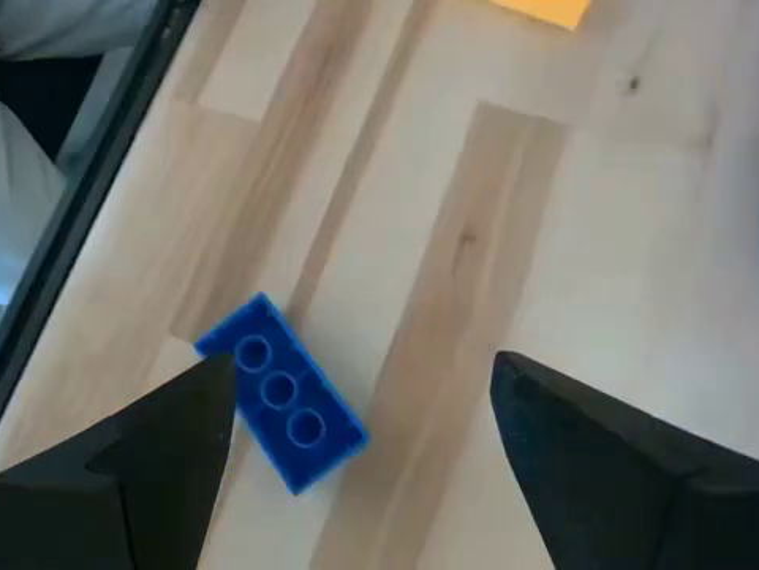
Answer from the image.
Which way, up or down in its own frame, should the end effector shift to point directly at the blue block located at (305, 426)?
Down.
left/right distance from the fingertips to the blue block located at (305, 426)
Left 0.6 inches.
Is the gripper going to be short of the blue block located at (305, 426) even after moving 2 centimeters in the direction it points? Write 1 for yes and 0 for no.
1
